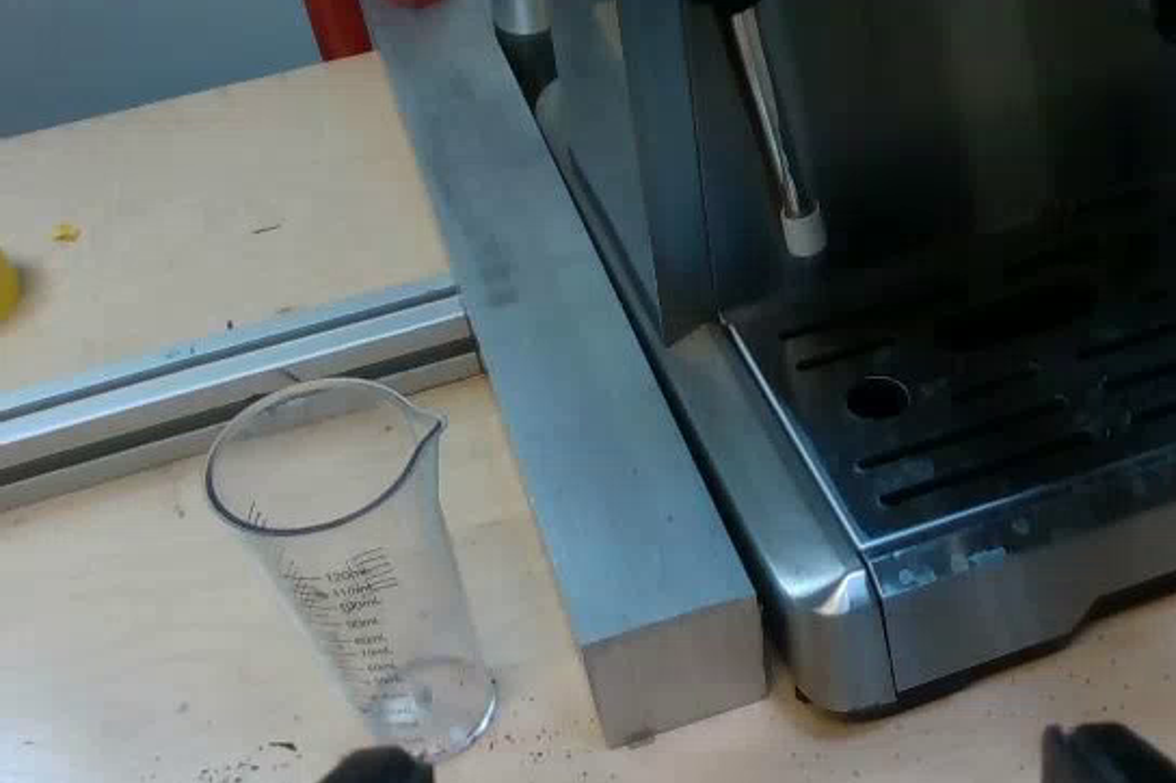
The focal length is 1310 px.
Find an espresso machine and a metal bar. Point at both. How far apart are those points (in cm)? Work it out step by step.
Espresso machine: at (1038, 316), depth ≈ 41.8 cm
Metal bar: at (573, 403), depth ≈ 41.7 cm
Offset across the image ≈ 15.0 cm
Depth offset = 41.8 - 41.7 = 0.1 cm
Straight-line distance = √(offset across the image² + depth offset²) = √(15.0² + 0.1²) = 15.0 cm
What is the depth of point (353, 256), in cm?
56.9
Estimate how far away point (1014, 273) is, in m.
0.432
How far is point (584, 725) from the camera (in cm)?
39.8
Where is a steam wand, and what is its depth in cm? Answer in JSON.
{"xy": [774, 124], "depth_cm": 38.4}
